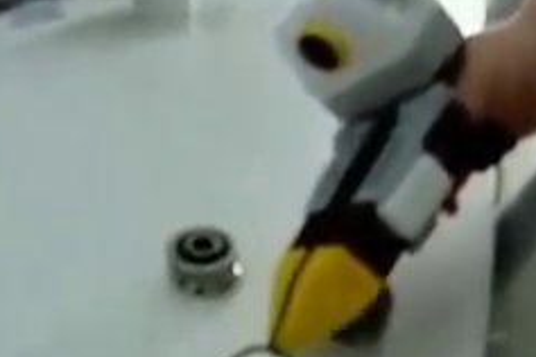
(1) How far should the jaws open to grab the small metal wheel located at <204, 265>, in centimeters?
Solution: 4.0
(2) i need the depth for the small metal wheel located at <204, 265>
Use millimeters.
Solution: 258
